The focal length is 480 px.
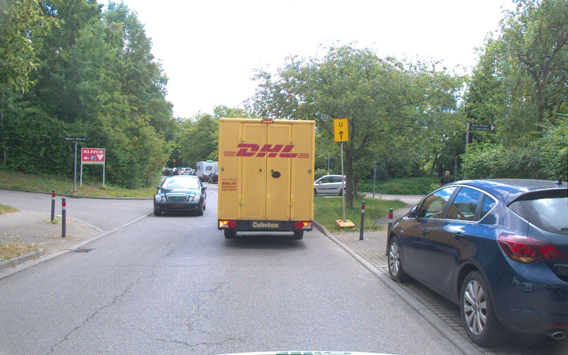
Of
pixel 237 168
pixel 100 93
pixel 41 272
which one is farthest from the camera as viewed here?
pixel 100 93

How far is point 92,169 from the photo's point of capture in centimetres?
2767

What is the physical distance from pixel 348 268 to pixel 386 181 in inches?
1339

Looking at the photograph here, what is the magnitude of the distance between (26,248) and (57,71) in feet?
78.5

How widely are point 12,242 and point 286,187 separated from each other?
5.38 m

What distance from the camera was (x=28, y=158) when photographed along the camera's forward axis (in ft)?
83.2

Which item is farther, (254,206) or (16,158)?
(16,158)

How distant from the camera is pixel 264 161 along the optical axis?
1011cm

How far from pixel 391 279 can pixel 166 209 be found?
1203cm

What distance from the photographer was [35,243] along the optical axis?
382 inches

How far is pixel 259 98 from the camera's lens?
723 inches

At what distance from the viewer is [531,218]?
410 cm

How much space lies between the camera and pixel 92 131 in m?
26.5

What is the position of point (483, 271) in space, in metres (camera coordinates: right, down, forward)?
(1.81, 0.85, 4.43)

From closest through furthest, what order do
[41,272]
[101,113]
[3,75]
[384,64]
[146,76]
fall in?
[3,75]
[41,272]
[384,64]
[101,113]
[146,76]

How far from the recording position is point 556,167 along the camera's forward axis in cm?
964

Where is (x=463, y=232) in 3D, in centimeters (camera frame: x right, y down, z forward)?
(179, 56, 487)

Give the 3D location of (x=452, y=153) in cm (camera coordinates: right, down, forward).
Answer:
(1434, -172, 4189)

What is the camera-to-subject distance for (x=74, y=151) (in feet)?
85.9

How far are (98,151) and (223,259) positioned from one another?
1938cm

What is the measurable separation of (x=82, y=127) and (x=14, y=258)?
1985 cm

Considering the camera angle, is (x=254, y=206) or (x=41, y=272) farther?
(x=254, y=206)

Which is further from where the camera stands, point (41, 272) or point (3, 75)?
point (41, 272)
